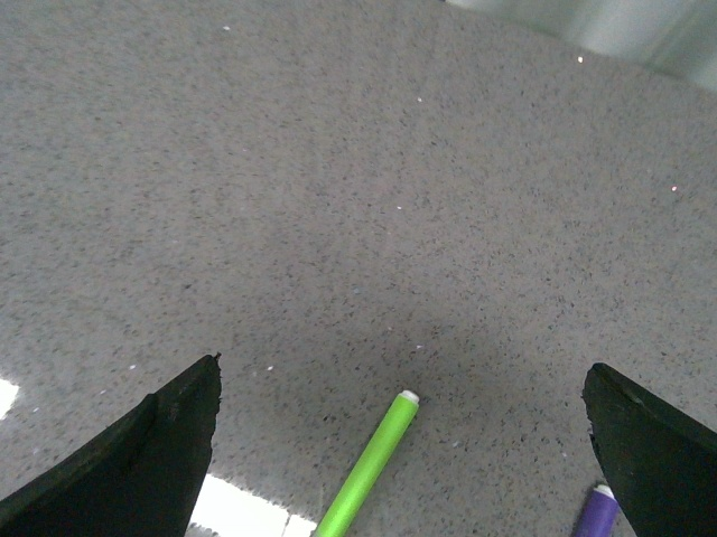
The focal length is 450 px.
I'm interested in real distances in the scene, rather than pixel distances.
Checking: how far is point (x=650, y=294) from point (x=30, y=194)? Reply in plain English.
The 3D distance between point (x=650, y=294) and point (x=30, y=194) comes to 19.2 inches.
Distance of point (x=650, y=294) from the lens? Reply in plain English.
Relative to the camera, point (x=650, y=294) sits at a depth of 13.7 inches.
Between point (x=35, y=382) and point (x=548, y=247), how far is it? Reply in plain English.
The estimated distance from point (x=35, y=382) to point (x=548, y=247) is 14.9 inches.
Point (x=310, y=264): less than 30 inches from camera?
Yep.
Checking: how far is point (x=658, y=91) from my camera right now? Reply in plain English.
The camera is separated from point (x=658, y=91) by 17.4 inches.
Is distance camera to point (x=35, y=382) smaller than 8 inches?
Nope.
